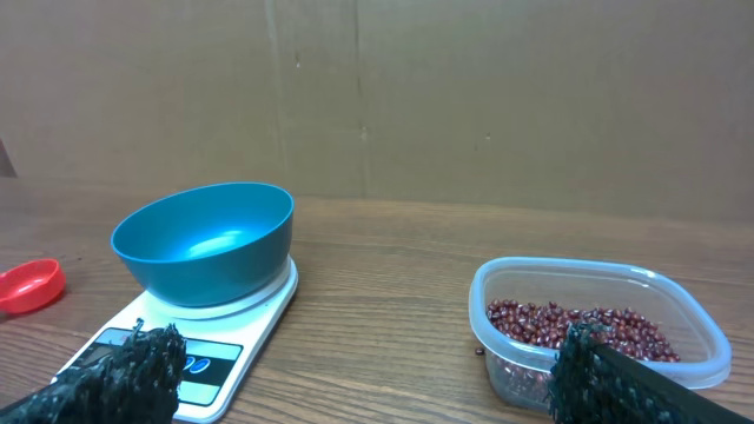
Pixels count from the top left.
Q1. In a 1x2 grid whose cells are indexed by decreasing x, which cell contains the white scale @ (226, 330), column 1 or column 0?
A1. Column 1.

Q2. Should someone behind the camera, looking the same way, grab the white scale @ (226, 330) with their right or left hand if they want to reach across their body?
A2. Right.

